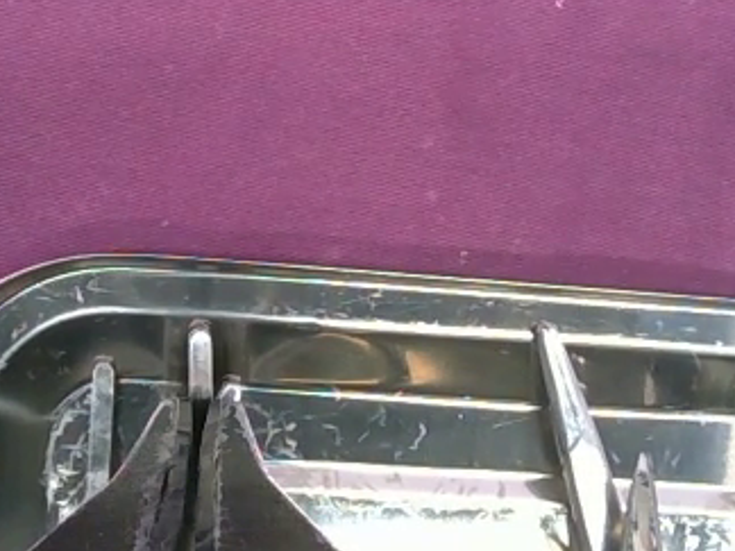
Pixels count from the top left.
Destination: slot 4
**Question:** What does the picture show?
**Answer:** A shiny, scratched metal tray holding slender metal tools sits on purple fabric, with dark pointed jaws reaching in from the bottom edge.

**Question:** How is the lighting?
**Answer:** Bright, with strong glare on metal

**Question:** 4 in — is the thin instrument seen at (198, 345) closer than that to the camera?
**Answer:** no

**Question:** depth from camera for point (112, 175)
I need it in inches.
**Answer:** 5.6 in

**Question:** What is the distance between the camera and point (334, 400) in inches?
**Answer:** 6.0 in

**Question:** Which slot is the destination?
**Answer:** Slot 4

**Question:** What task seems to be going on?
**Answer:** Possibly handling thin metal tools in a tray

**Question:** How far is the thin instrument seen at (198, 345) located from point (293, 345) in inches?
**Answer:** 0.6 in

